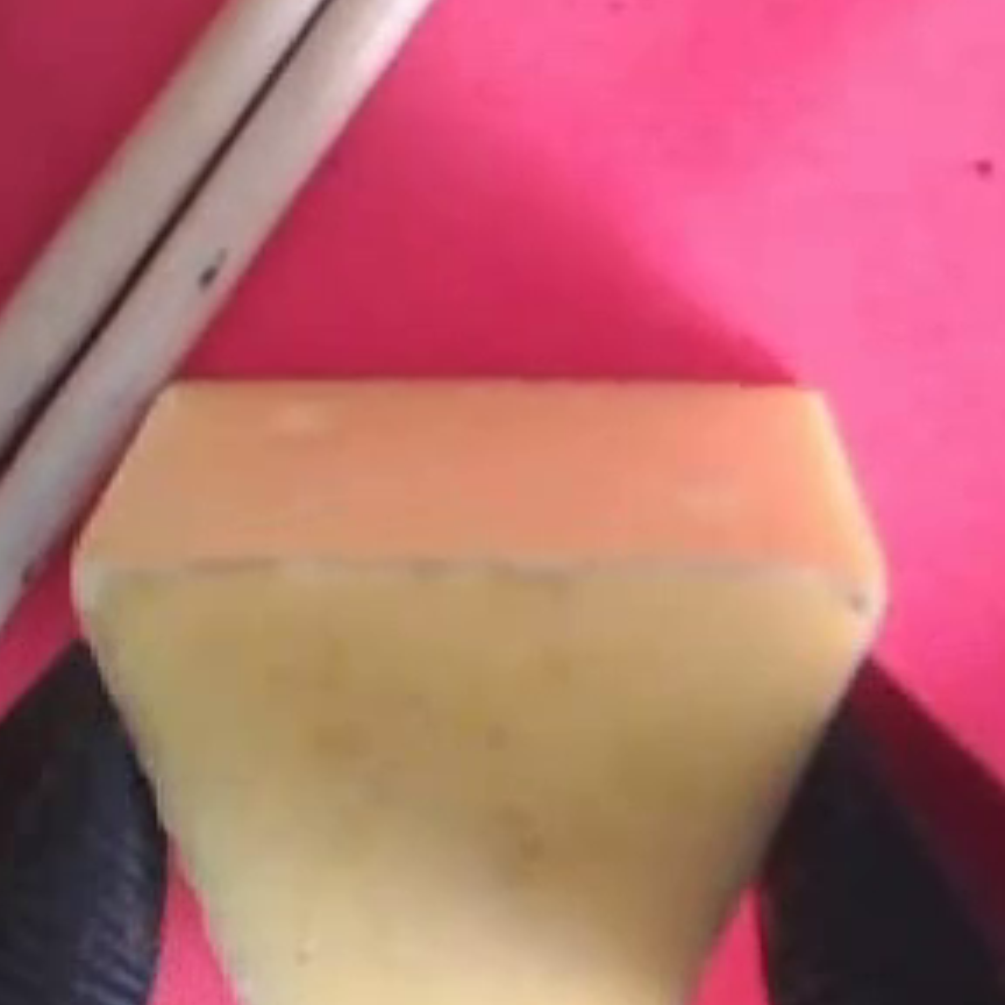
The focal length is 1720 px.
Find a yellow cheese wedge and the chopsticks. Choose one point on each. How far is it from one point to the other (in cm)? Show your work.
Yellow cheese wedge: at (479, 713), depth ~ 10.7 cm
Chopsticks: at (221, 221), depth ~ 13.4 cm
Difference in the image plane ~ 3.7 cm
Depth difference = 13.4 - 10.7 = 2.7 cm
Distance = sqrt(difference in the image plane**2 + depth difference**2) = sqrt(3.7**2 + 2.7**2) = 4.6 cm
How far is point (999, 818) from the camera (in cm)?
9.3
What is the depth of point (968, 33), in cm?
12.5
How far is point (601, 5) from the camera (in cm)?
12.8
